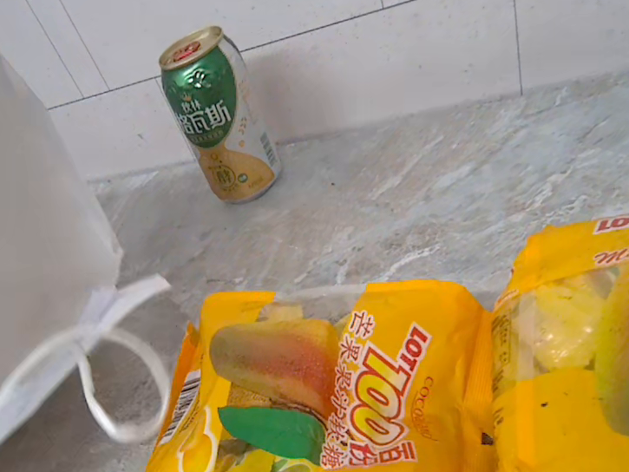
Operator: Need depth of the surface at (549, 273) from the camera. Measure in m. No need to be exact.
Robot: 0.27
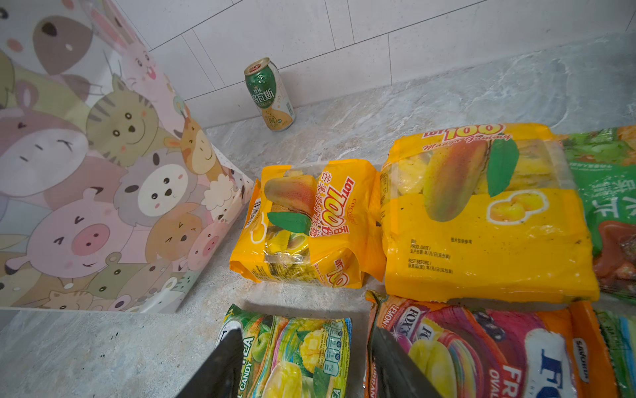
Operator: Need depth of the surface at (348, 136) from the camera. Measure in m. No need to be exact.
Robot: 0.38
